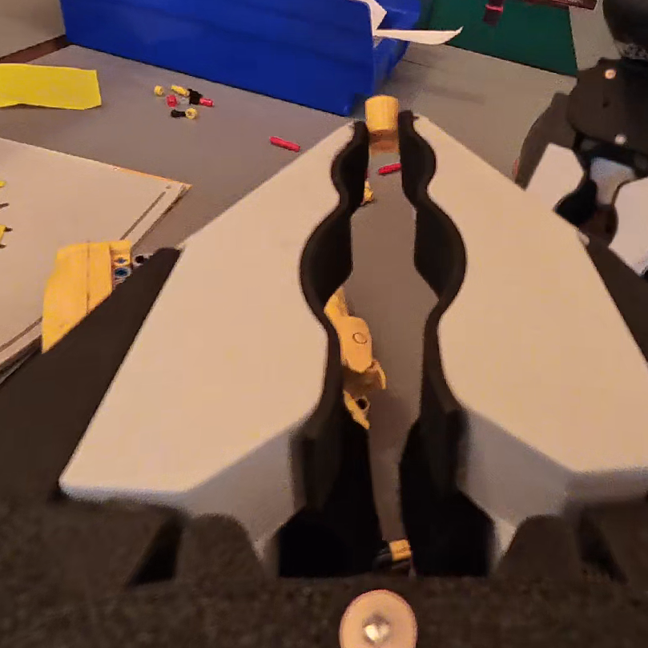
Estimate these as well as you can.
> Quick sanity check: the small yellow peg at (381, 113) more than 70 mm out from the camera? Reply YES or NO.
YES
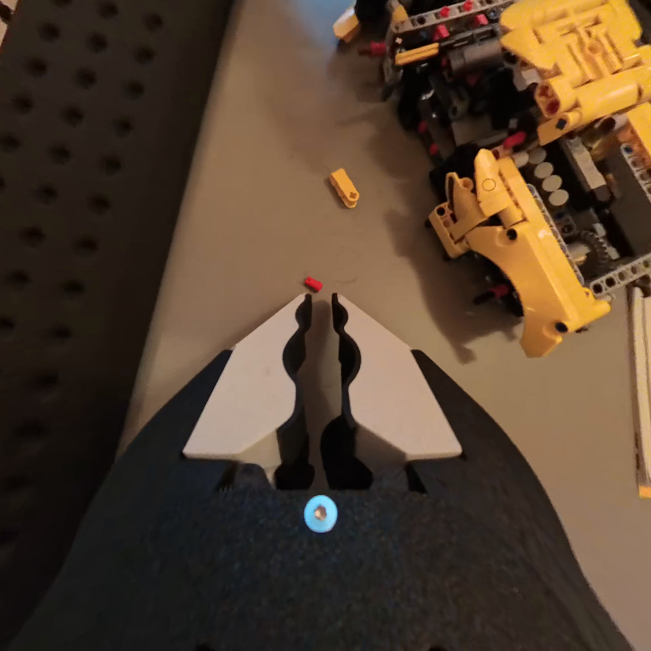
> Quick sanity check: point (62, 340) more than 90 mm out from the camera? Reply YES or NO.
YES
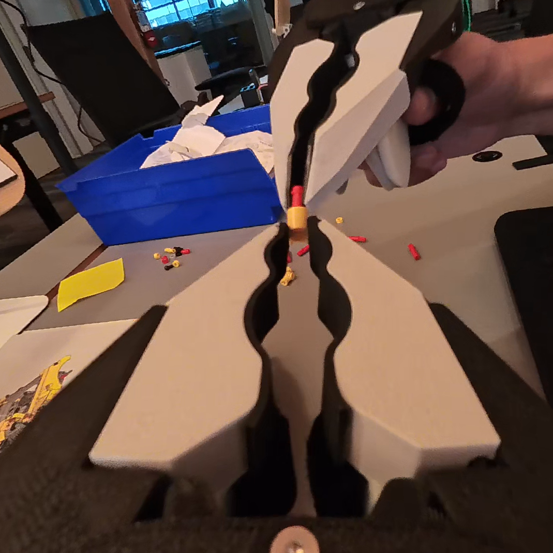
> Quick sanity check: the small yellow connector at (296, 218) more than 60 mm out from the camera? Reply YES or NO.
YES
